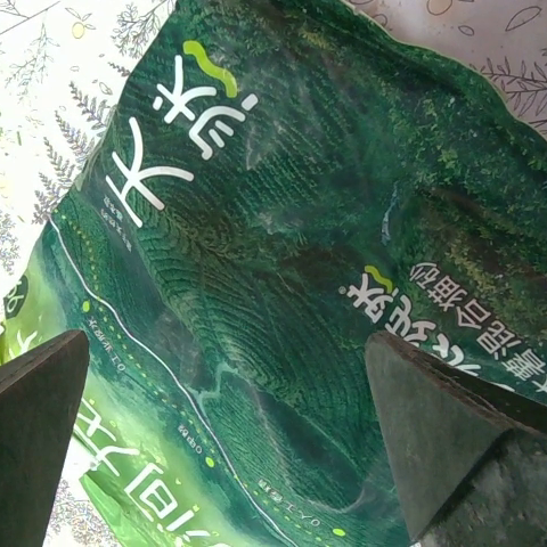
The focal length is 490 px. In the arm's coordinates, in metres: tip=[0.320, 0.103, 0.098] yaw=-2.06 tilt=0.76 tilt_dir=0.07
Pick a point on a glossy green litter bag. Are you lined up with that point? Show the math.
Glossy green litter bag: pixel (319, 199)
Going straight down, the gripper lands at: (272, 307)
Offset right in the image ≈ 0.012 m
Offset up in the image ≈ 0.038 m
Image right, in the arm's axes = (cos(yaw), sin(yaw)) = (cos(-2.06), sin(-2.06)) = (-0.470, -0.883)
Image up, in the arm's axes = (-sin(yaw), cos(yaw)) = (0.883, -0.470)
Move = offset right * image right + offset up * image up = 0.012 * (-0.470, -0.883) + 0.038 * (0.883, -0.470) = (0.028, -0.028) m
Target = tip + move = (0.320, 0.103) + (0.028, -0.028) = (0.348, 0.075) m
Length of the move = sqrt(0.028^2 + (-0.028)^2) = 0.040 m
Lined up (within 0.02 m)? 0.040 >= 0.02, so no
